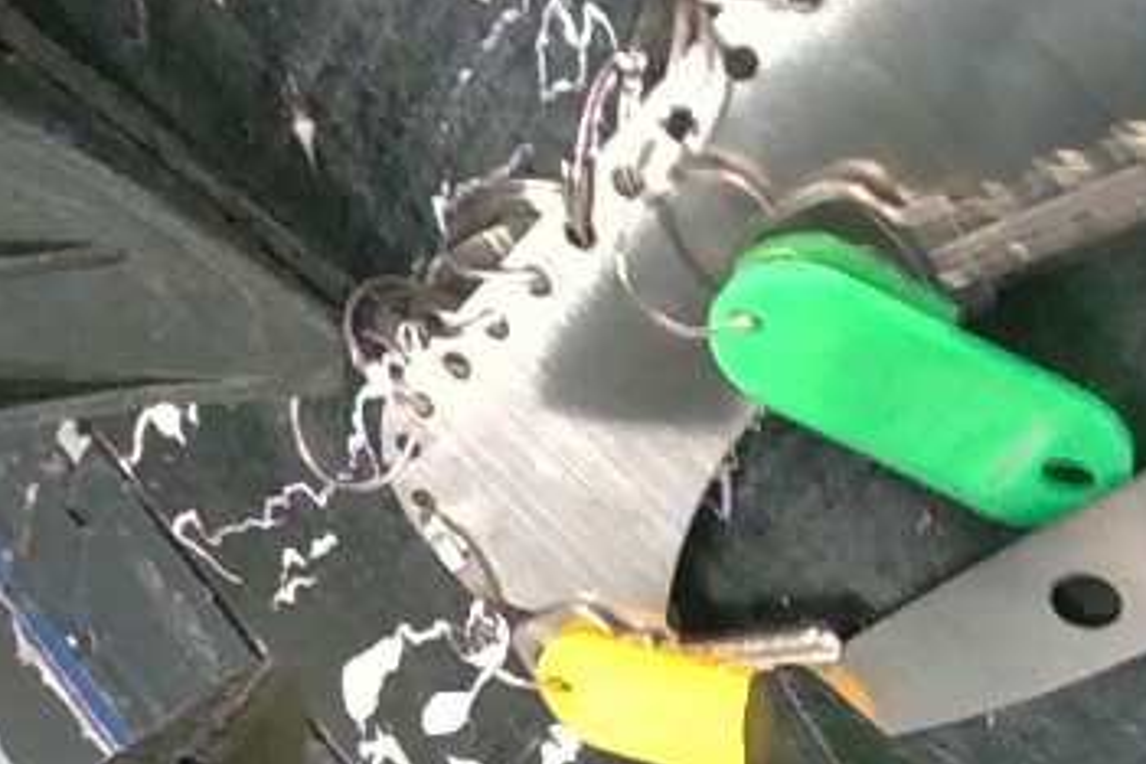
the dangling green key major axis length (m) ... 0.048
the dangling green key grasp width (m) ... 0.018
